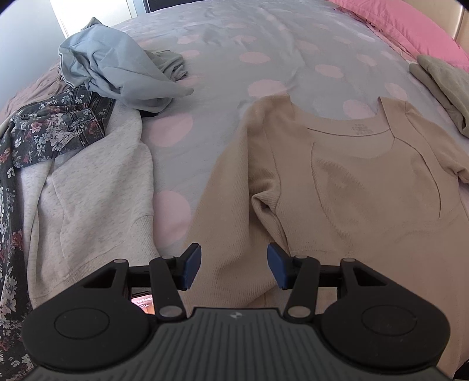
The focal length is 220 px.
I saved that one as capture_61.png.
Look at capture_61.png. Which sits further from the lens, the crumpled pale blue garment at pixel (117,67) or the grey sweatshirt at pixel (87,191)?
The crumpled pale blue garment.
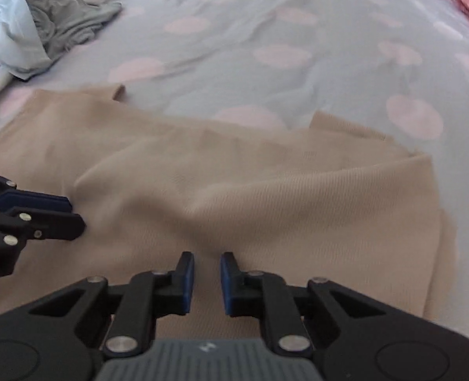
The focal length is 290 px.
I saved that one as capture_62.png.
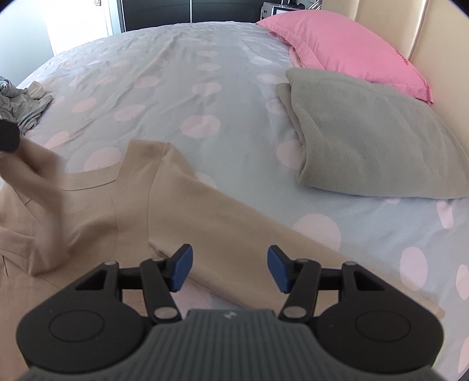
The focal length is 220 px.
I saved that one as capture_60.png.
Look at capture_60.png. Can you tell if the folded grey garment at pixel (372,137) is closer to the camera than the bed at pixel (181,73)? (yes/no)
Yes.
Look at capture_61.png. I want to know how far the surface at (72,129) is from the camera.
Roughly 24.0 centimetres.
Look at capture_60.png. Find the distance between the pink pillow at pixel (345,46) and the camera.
Roughly 48.1 centimetres.
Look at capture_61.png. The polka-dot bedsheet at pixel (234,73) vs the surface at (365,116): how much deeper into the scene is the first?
Roughly 7.2 centimetres.
